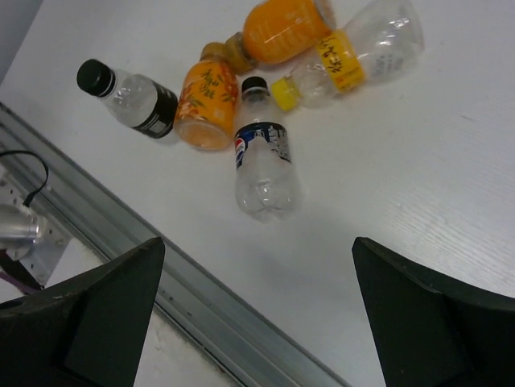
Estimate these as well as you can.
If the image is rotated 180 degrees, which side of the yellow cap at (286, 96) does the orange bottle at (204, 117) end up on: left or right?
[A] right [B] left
A
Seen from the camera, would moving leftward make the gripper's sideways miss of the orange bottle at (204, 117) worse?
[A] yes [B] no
B
